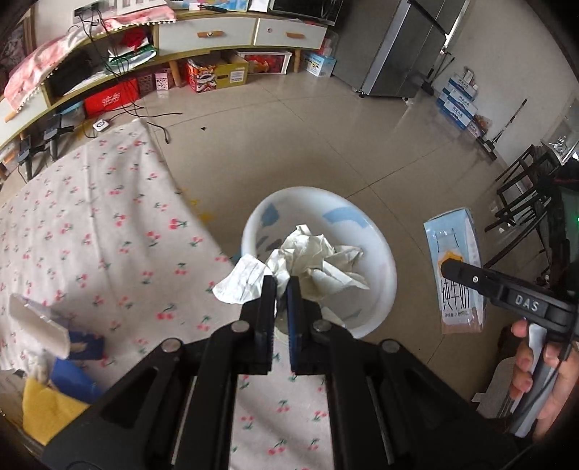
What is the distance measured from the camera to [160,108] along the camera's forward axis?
0.767 meters

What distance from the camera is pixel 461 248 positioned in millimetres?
146

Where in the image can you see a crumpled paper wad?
(308, 263)

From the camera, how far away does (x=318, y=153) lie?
0.790 metres

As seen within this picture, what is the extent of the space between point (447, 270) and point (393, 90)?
1.672 m

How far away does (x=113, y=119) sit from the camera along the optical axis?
688 mm

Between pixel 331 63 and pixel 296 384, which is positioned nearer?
pixel 296 384

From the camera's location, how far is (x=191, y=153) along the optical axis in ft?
2.193

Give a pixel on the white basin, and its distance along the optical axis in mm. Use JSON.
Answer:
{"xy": [380, 289], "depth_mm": 249}

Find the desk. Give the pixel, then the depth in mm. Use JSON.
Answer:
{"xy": [90, 235], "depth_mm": 168}

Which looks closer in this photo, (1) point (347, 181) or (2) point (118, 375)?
(2) point (118, 375)

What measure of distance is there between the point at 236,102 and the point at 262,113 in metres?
0.145

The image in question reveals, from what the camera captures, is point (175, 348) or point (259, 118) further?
point (259, 118)

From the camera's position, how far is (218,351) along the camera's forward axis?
0.201 feet

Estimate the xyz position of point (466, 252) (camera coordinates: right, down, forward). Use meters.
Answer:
(0.161, 0.022, 0.142)

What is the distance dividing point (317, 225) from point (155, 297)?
23.6 centimetres

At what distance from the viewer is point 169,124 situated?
0.724m

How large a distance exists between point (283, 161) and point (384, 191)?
15.61 inches

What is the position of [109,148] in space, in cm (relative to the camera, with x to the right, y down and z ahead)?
(-23.6, -11.0, 22.6)

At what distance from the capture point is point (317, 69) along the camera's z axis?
3.971 feet
